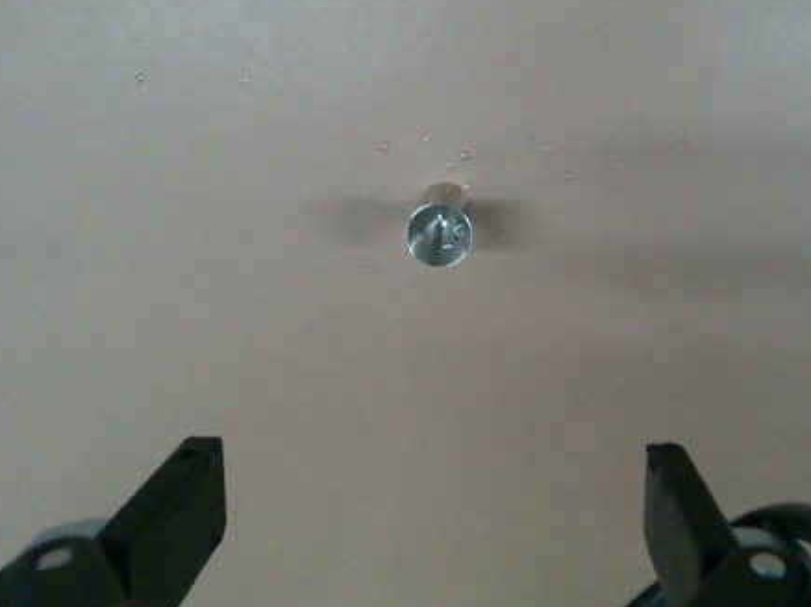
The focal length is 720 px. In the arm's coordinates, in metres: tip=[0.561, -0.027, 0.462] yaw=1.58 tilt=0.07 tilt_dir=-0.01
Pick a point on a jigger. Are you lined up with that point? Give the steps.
Jigger: at (439, 234)
Going straight down, the gripper lands at: (470, 195)
Error right in the image ≈ -0.020 m
Error up in the image ≈ -0.013 m
Image right, in the arm's axes = (cos(yaw), sin(yaw)) = (cos(1.58), sin(1.58)) = (-0.009, 1.000)
Image up, in the arm's axes = (-sin(yaw), cos(yaw)) = (-1.000, -0.009)
Move = error right × image right + error up × image up = -0.020 × (-0.009, 1.000) + (-0.013) × (-1.000, -0.009) = (0.013, -0.020) m
New position = tip + move = (0.561, -0.027) + (0.013, -0.020) = (0.574, -0.047) m
Length of the move = √(0.013² + (-0.020)²) = 0.024 m
Lined up (within 0.02 m)? 0.024 ≥ 0.02, so no
